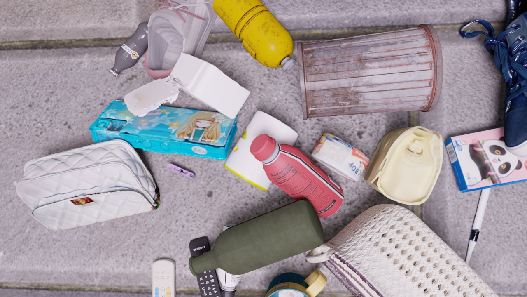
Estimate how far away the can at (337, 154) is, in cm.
59.8
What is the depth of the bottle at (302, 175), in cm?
56.7
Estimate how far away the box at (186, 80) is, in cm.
58.3
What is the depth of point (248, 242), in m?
0.53
